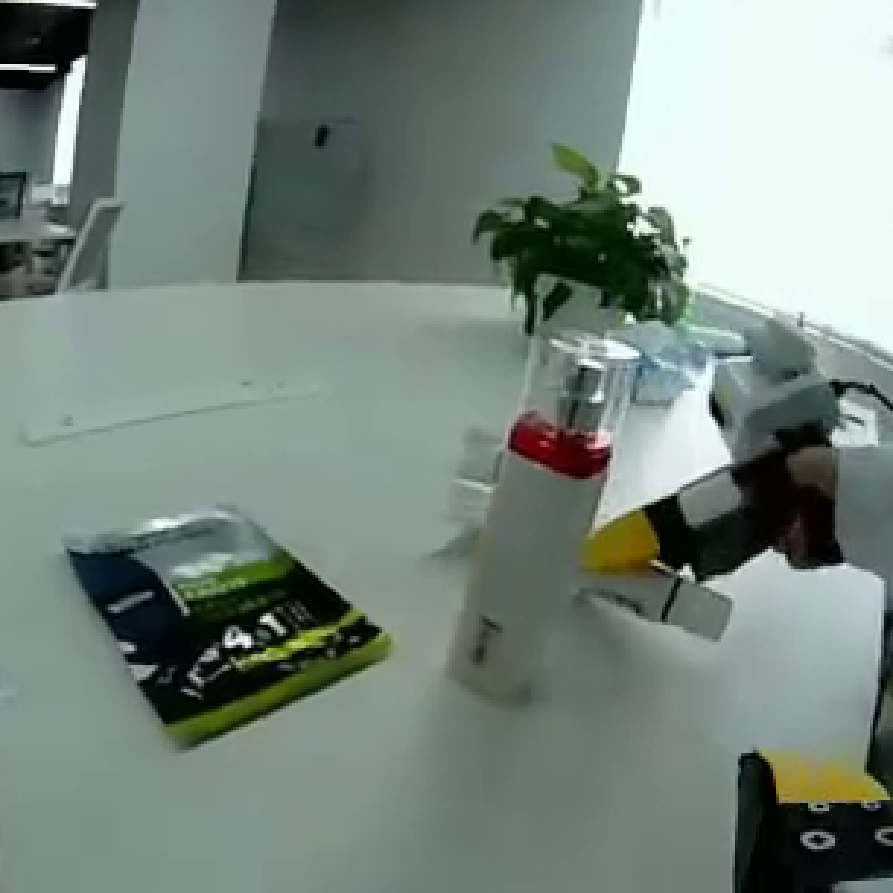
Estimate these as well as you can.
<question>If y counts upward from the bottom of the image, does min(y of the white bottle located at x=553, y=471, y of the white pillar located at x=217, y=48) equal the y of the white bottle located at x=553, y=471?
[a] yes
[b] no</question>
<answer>a</answer>
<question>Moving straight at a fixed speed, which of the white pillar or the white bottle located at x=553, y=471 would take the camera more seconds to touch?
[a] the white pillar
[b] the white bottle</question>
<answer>a</answer>
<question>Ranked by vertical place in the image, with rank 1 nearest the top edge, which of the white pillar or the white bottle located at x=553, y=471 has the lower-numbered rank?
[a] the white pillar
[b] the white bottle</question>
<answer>a</answer>
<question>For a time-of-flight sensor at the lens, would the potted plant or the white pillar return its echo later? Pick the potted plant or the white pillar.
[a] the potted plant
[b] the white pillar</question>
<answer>b</answer>
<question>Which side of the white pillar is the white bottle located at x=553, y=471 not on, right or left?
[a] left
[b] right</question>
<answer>a</answer>
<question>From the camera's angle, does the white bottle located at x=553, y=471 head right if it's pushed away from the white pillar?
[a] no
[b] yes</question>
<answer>b</answer>
